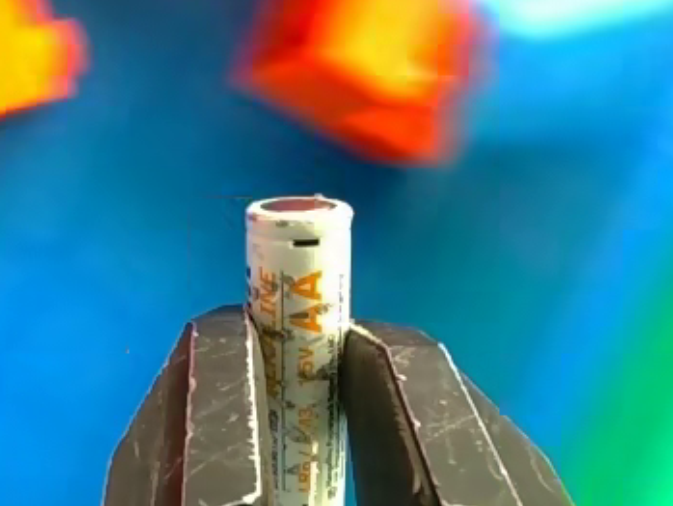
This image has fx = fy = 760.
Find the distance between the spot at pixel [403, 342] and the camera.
9.3 centimetres.
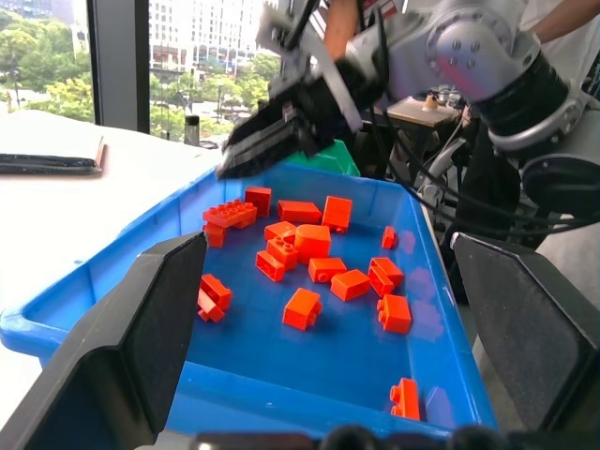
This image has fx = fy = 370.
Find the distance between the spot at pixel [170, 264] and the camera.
7.6 centimetres.
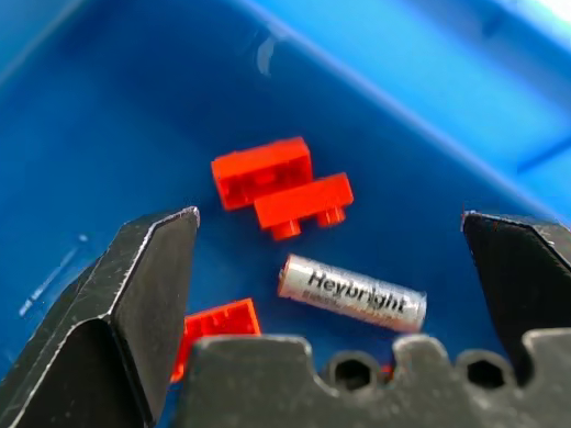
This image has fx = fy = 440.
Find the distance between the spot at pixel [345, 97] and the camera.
15.5 centimetres.
